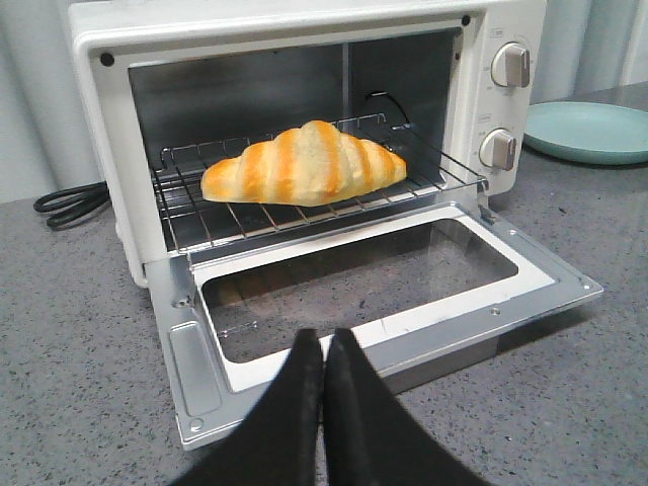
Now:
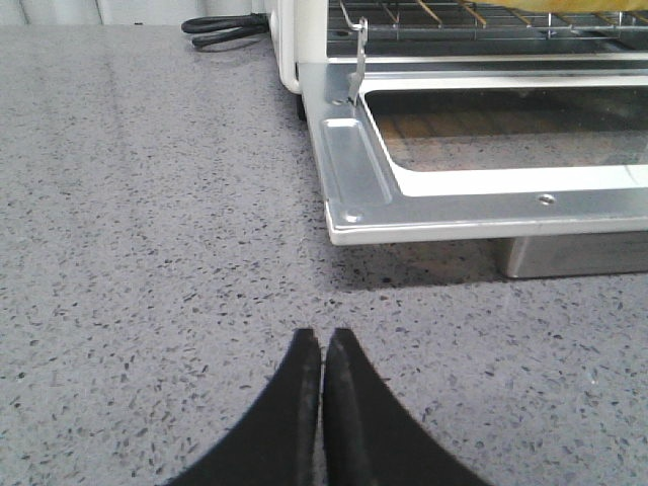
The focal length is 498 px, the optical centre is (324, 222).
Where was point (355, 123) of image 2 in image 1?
[194, 324]
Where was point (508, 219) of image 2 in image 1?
hidden
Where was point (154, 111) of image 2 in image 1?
[22, 317]
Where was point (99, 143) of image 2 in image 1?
out of view
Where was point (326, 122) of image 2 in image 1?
[172, 329]
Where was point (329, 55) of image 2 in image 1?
[169, 249]
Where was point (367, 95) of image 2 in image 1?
[204, 286]
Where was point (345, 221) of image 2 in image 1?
[191, 432]
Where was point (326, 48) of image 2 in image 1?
[165, 244]
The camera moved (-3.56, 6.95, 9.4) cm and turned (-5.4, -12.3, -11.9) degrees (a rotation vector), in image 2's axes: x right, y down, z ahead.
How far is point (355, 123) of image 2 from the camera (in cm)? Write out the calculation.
Match in image 1: (194, 324)
Lens distortion: small
With the camera's turn undone = (194, 324) rotated by (5.4, 12.3, 11.9) degrees = (292, 257)
Disparity in y = 257 − 123 = 134 px
Pixels from centre = 257 − 222 = 35 px
Depth = (focal length × move down − pixels from centre × move ahead) / disparity = (498 × 6.95 − 35 × 9.4) / 134 = (3461.1 − 329) / 134 = 3132.1 / 134 = 23.4 cm
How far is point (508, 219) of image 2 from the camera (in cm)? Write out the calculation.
Match in image 1: hidden, so can't triangulate
Depth by eye ≈ 17.8 cm
